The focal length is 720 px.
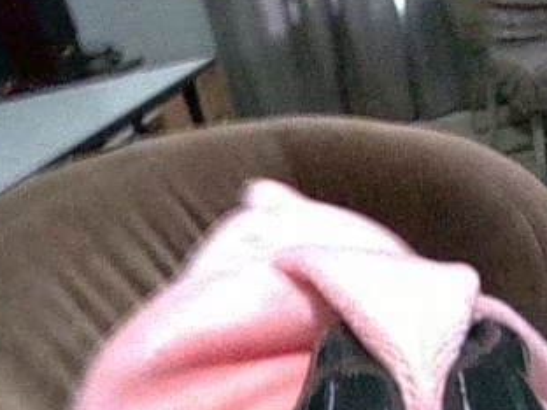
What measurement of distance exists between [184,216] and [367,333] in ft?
2.53

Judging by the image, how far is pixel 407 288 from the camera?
0.303 ft

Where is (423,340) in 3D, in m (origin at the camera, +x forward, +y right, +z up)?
(0.081, 0.017, -0.016)

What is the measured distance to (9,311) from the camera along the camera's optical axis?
69.8 cm

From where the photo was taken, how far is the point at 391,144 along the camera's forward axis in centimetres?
88.2

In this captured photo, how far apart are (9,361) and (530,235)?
572mm

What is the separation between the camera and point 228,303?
0.13 meters

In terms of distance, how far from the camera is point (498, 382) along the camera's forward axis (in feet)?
0.24

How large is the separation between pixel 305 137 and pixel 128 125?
1.238 feet

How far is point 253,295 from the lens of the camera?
0.13 metres

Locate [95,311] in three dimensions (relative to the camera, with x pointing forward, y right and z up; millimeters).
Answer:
(745, -180, -109)

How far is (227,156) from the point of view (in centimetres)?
89.7

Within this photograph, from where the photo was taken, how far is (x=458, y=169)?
2.796 feet

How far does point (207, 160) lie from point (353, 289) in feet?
2.63

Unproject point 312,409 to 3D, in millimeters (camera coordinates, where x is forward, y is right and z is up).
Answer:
(71, 4, -21)

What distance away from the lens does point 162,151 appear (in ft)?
2.92
